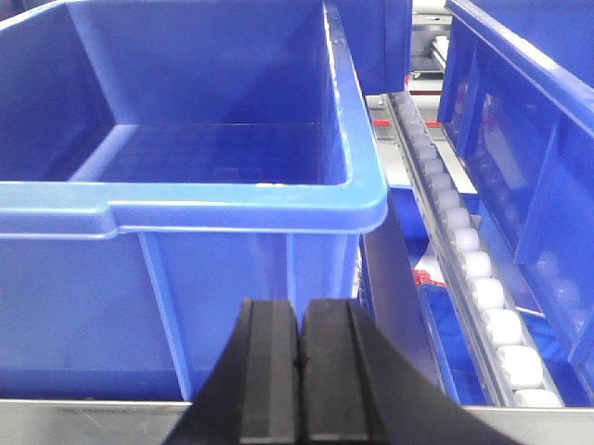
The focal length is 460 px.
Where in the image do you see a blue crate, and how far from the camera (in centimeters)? [185, 200], 19.9 cm
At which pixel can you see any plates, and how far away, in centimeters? I can't see the plates here.
